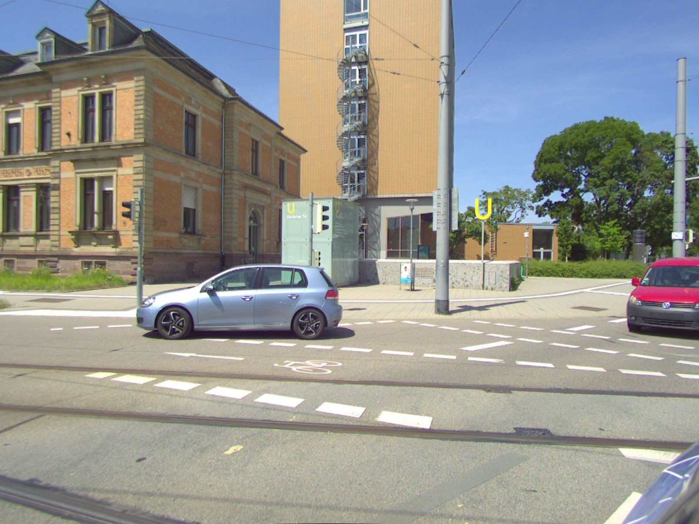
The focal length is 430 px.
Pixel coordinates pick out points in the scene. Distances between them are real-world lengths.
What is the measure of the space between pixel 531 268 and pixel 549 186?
103 feet

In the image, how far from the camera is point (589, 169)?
56990 mm

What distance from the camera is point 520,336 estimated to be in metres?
9.41

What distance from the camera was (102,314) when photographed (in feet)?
39.0

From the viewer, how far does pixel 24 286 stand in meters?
16.7

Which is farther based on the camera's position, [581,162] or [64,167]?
[581,162]

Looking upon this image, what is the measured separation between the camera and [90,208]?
21.6 metres

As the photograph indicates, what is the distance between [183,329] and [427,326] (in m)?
5.70

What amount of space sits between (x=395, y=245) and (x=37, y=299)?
38628 millimetres

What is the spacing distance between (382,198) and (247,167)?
20.2 metres

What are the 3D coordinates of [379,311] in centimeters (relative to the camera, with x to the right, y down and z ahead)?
(91, 146, 1335)

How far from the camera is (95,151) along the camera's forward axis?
20933 millimetres

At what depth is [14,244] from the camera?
23.7 meters

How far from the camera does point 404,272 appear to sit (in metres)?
20.4

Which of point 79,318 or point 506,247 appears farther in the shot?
point 506,247

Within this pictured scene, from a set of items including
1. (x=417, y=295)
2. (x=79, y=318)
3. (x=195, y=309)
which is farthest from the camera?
(x=417, y=295)

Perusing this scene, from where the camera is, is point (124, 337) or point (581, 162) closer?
point (124, 337)

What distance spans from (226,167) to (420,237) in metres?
23.6

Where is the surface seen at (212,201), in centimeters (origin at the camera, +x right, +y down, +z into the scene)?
(-834, -356, 2599)

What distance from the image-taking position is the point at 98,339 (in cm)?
795

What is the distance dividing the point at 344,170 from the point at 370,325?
34640 millimetres

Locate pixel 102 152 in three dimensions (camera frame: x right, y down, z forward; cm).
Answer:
(-1224, -523, 2084)

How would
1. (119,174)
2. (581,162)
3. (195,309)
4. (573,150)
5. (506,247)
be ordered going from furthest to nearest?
1. (573,150)
2. (581,162)
3. (506,247)
4. (119,174)
5. (195,309)
